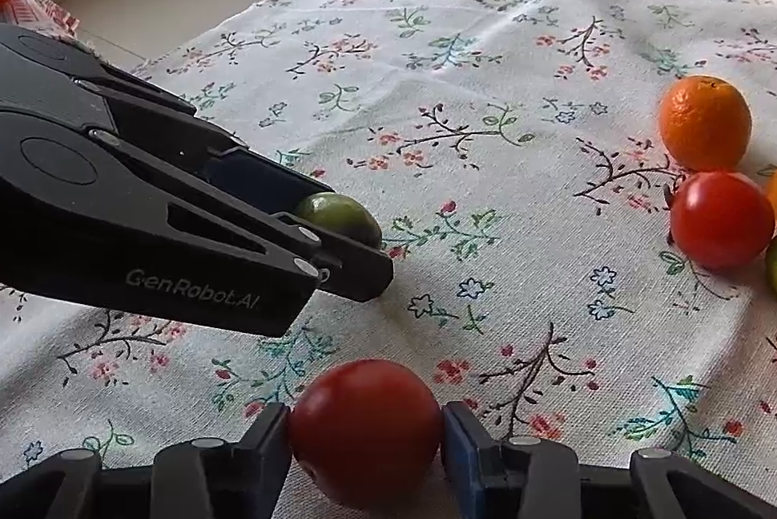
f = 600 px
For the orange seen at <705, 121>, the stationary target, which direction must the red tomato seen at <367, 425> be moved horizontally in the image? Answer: right
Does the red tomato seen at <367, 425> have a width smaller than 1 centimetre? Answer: no
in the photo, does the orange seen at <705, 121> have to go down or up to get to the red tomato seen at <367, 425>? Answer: down
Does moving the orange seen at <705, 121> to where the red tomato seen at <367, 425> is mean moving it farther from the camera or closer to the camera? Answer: closer
